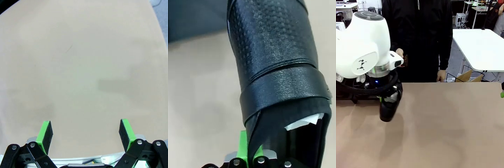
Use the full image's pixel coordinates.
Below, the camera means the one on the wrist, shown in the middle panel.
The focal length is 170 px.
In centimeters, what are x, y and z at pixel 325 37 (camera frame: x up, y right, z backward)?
(9.0, 14.0, -28.8)

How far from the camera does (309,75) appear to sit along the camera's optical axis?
10.8cm

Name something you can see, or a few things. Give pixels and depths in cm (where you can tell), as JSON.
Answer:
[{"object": "black shoe", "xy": [278, 60], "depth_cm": 11.1}, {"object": "white paper stuffing", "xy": [305, 121]}]

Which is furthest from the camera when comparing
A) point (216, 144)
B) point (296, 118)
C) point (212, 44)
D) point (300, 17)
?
point (216, 144)

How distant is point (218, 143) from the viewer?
34.4 centimetres

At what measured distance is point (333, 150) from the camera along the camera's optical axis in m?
0.322

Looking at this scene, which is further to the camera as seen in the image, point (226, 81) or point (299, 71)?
point (226, 81)

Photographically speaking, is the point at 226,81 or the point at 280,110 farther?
the point at 226,81

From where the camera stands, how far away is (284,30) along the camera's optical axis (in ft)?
0.383

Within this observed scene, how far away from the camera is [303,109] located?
0.100 m

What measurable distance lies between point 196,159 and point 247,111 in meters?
0.323

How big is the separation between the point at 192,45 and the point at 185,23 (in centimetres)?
7.6

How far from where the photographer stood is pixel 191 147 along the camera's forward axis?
355 millimetres

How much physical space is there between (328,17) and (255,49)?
0.790ft

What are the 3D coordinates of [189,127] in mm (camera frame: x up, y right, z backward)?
(-97, -141, -345)

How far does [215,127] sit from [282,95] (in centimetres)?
26.8

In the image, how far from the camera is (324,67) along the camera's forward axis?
0.297 m

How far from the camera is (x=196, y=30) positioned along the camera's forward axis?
0.244 meters
